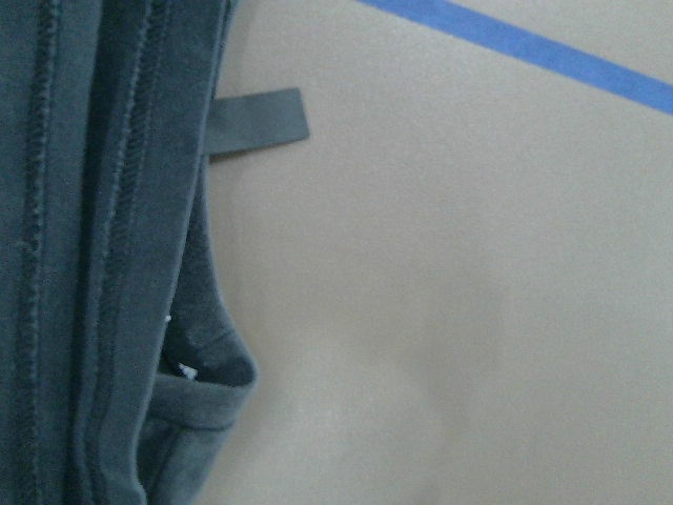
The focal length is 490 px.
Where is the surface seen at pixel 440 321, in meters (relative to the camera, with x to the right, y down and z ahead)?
(0.036, 0.025, 0.171)

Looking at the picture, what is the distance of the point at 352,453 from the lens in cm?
17.0

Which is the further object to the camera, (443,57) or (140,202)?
(443,57)

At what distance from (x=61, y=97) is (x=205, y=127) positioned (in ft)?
0.127

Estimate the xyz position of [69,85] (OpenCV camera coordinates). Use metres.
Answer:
(-0.074, -0.046, 0.134)

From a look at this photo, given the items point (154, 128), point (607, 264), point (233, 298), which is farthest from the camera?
point (607, 264)

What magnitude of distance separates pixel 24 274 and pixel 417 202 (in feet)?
0.398

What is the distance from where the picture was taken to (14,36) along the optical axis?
0.130 m

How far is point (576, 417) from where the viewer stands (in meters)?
0.184

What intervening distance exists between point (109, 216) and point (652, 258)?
189mm

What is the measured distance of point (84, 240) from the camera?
140 mm

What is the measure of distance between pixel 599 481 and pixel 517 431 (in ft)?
0.140

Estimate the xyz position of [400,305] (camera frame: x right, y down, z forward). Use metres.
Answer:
(0.022, 0.019, 0.168)

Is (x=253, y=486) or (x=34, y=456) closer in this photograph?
(x=34, y=456)

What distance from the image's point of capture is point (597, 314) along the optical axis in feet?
0.595

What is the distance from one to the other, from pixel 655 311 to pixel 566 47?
104mm

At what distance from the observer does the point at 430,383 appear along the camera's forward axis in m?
0.173

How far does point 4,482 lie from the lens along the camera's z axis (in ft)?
0.472

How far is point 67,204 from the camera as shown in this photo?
137mm

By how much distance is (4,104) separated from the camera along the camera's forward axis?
13.1 centimetres

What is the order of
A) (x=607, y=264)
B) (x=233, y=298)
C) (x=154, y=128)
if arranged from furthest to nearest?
(x=607, y=264), (x=233, y=298), (x=154, y=128)

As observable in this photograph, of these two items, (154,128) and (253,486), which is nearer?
(154,128)
